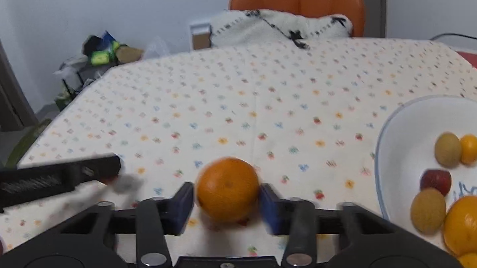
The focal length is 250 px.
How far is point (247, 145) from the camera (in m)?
0.226
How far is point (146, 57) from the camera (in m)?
1.536
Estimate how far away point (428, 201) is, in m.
0.110
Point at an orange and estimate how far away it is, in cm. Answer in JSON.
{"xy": [228, 184], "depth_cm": 13.3}
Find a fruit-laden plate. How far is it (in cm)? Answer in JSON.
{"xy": [409, 134], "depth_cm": 15.9}
